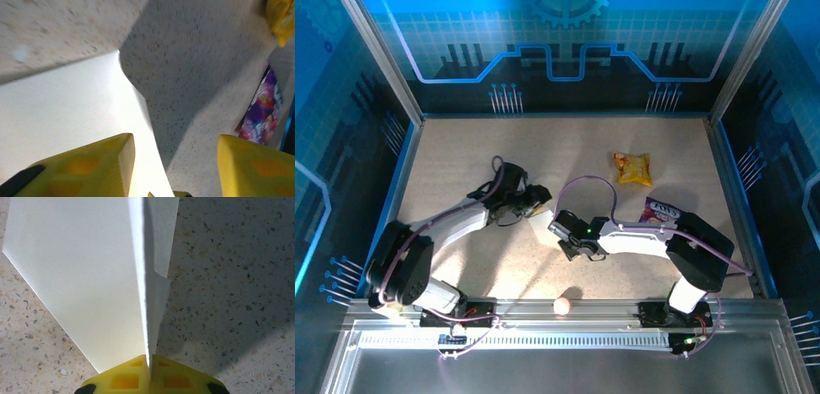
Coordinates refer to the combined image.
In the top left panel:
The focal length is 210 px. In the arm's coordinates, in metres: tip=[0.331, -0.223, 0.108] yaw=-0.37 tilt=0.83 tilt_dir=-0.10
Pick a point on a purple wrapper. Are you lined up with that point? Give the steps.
Purple wrapper: at (261, 106)
Going straight down, the gripper lands at: (83, 89)
Error right in the image: about 0.287 m
Error up in the image: about -0.104 m
Image right, in the arm's axes = (cos(yaw), sin(yaw)) = (cos(-0.37), sin(-0.37)) = (0.932, -0.362)
Image up, in the arm's axes = (-sin(yaw), cos(yaw)) = (0.362, 0.932)
Move = error right * image right + error up * image up = 0.287 * (0.932, -0.362) + (-0.104) * (0.362, 0.932) = (0.230, -0.201) m
New position = tip + move = (0.331, -0.223) + (0.230, -0.201) = (0.561, -0.424) m
Distance to move = sqrt(0.230^2 + (-0.201)^2) = 0.305 m
Lined up (within 0.02 m)? 0.305 >= 0.02, so no
